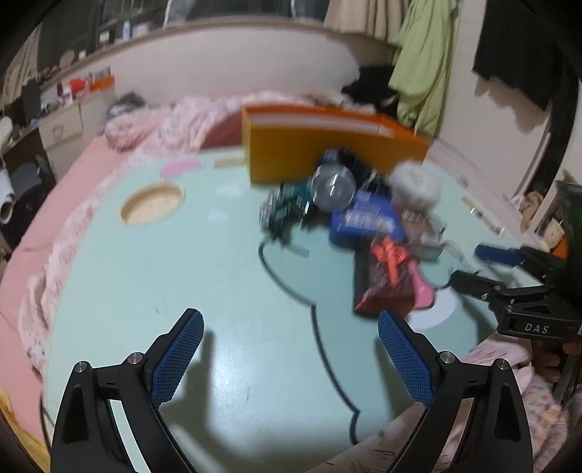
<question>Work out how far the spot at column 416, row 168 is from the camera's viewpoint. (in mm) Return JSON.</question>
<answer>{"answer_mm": 168}</answer>
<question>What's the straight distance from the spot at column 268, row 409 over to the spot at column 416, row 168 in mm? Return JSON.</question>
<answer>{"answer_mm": 208}</answer>
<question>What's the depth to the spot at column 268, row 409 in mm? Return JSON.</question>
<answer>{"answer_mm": 92}</answer>
